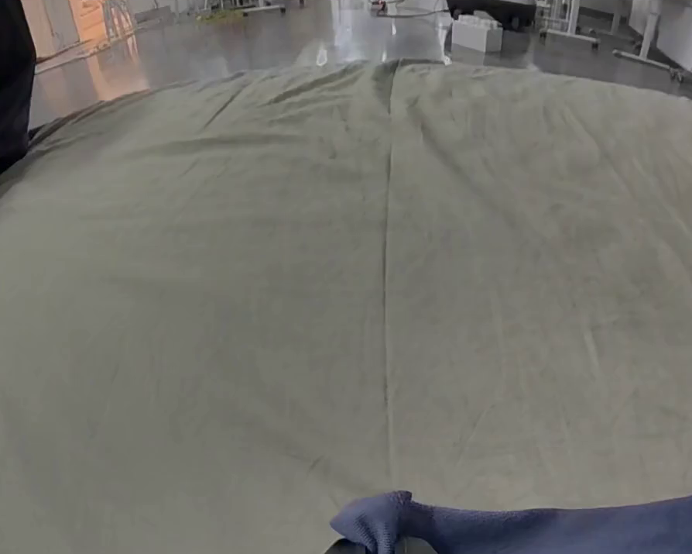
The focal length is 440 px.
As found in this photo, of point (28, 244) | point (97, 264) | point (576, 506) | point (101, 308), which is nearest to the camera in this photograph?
point (576, 506)

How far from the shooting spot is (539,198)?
322 millimetres

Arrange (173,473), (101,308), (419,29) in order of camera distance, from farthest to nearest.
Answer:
1. (419,29)
2. (101,308)
3. (173,473)

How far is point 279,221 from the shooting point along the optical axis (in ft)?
1.047

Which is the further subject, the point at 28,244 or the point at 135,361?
the point at 28,244

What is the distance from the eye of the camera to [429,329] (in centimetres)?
23.1

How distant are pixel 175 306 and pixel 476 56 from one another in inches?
107.41

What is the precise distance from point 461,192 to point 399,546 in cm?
28.4

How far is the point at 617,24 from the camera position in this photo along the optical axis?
3409 millimetres

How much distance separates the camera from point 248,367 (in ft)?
0.726

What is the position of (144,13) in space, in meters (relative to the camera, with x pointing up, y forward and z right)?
(3.923, 5.388, -2.932)

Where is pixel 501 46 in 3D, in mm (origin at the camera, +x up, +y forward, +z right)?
(1629, 2691, 1024)

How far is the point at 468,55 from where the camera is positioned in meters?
2.481

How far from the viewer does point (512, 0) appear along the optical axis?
2.905 meters

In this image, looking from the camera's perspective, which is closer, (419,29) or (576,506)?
(576,506)

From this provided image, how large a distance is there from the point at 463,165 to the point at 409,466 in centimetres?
27.1

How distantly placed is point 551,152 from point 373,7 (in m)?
4.386

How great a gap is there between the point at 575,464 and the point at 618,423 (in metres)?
0.035

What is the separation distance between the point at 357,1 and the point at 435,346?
17.000 feet

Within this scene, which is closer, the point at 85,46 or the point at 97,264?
the point at 97,264

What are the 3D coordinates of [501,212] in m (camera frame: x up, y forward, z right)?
(0.049, 0.309, 0.112)

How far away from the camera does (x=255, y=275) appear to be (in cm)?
27.6

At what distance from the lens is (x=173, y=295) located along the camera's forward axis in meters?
0.270
